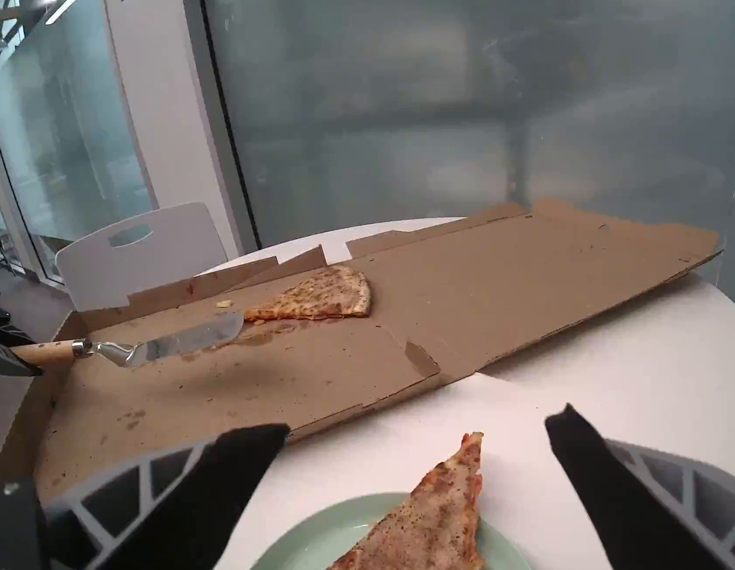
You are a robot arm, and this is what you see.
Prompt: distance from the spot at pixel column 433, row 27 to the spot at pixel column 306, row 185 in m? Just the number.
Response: 0.58

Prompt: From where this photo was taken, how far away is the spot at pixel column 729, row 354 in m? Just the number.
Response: 0.37

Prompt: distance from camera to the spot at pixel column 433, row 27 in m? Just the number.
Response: 0.89

